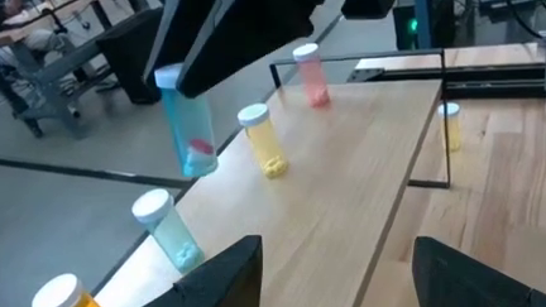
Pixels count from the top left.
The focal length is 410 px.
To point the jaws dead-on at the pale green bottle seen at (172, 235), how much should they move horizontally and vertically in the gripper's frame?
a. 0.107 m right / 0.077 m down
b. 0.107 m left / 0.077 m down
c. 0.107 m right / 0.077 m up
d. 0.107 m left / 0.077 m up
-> b.
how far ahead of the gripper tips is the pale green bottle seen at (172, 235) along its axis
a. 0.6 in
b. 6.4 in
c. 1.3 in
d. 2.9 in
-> b.
